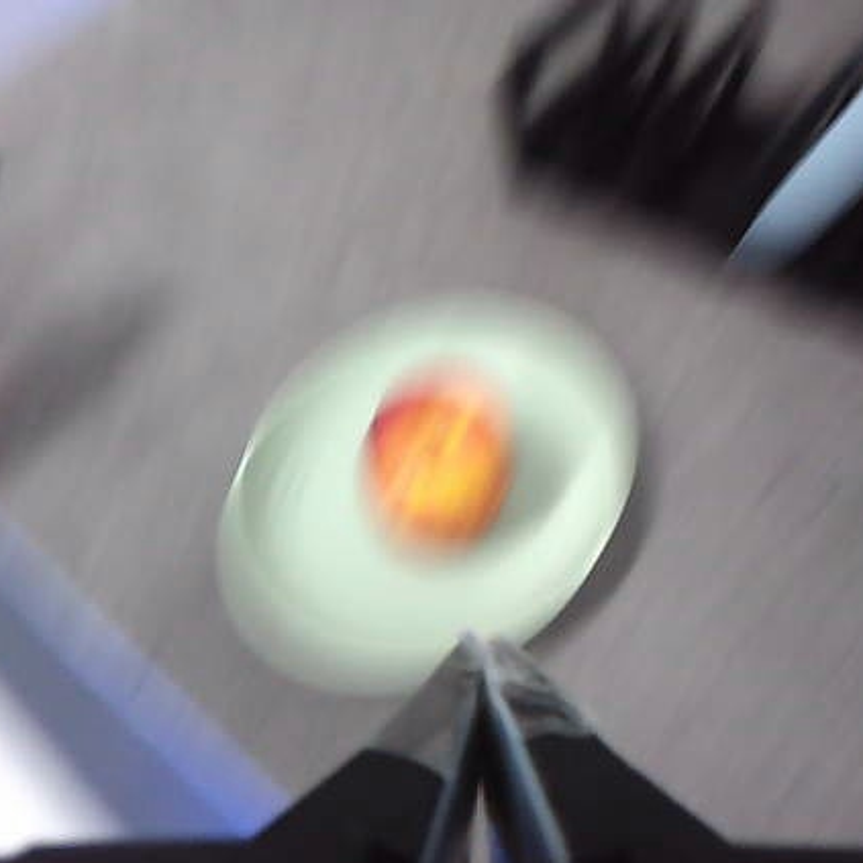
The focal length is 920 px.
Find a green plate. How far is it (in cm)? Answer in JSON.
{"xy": [302, 592], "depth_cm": 45.2}
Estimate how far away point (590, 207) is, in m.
0.562
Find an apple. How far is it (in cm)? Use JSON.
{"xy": [437, 460], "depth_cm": 40.1}
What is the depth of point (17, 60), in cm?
79.8
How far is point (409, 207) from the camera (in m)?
0.610
